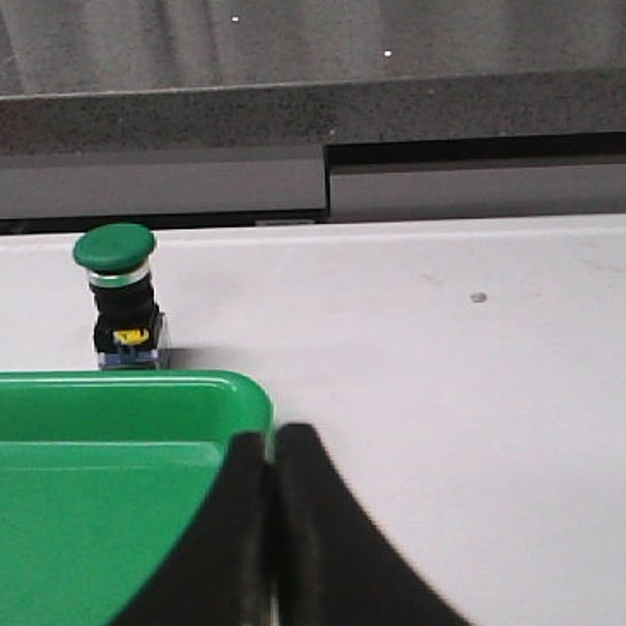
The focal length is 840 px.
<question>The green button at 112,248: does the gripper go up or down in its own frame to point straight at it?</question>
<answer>down</answer>
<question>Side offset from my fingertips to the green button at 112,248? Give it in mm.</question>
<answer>75 mm left</answer>
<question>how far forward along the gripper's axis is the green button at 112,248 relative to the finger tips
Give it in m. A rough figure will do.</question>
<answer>0.27 m</answer>
